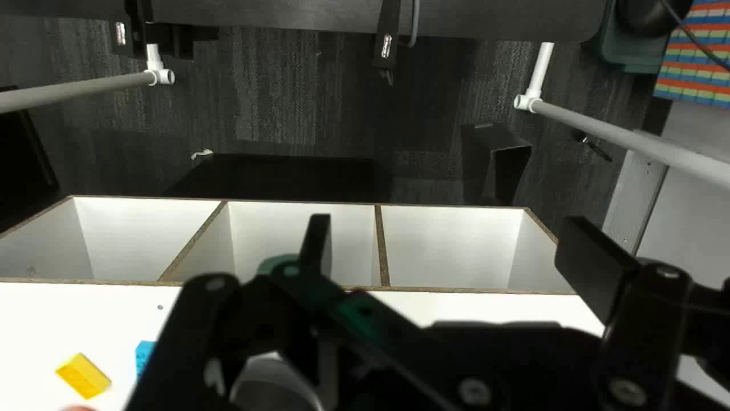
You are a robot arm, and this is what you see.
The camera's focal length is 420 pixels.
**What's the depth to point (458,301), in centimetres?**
roughly 57.4 cm

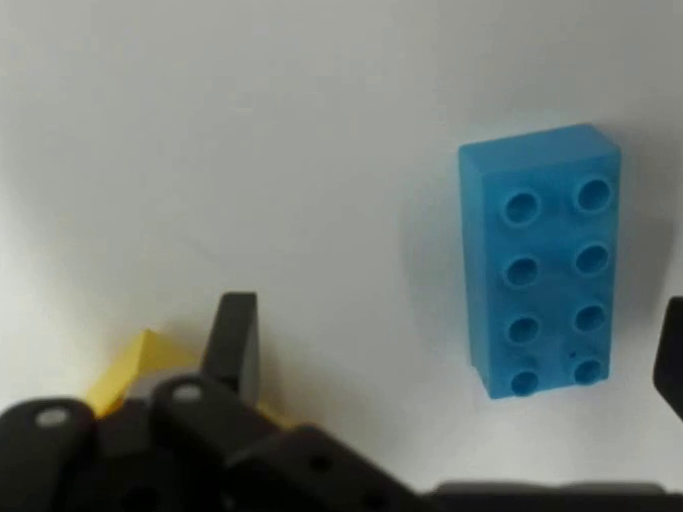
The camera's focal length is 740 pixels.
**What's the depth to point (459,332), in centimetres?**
roughly 21.4 cm

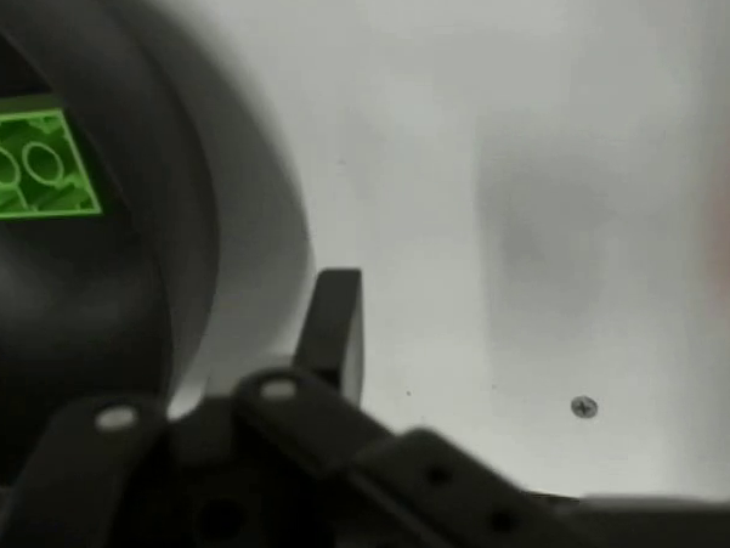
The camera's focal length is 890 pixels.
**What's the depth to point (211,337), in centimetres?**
roughly 31.0 cm

